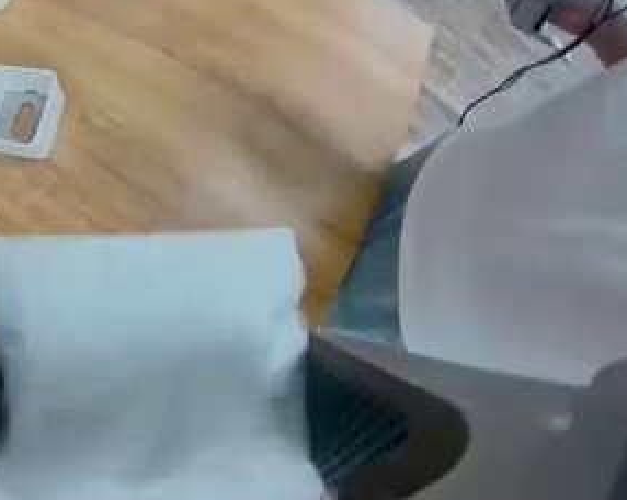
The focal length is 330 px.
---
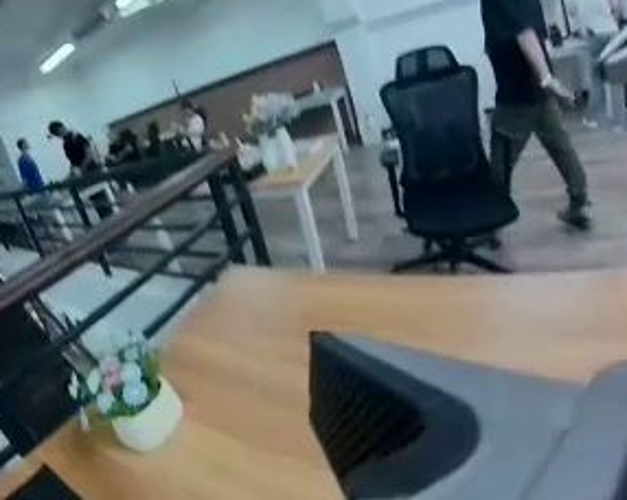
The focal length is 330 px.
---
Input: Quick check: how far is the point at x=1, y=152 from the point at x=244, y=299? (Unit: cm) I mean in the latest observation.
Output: 572.0 cm
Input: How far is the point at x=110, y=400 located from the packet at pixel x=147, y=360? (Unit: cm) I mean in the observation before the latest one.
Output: 1.4 cm
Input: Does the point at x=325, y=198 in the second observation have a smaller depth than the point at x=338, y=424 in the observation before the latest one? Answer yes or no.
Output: No
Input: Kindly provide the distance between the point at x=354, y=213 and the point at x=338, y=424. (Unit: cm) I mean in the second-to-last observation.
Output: 52.9 cm
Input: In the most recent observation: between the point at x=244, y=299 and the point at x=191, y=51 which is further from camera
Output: The point at x=191, y=51
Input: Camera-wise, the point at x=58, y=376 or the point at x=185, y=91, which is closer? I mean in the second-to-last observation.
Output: The point at x=58, y=376
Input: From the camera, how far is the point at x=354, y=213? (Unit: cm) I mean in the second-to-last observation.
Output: 59.9 cm
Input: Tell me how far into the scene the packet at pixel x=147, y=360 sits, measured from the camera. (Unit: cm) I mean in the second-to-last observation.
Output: 7.4 cm
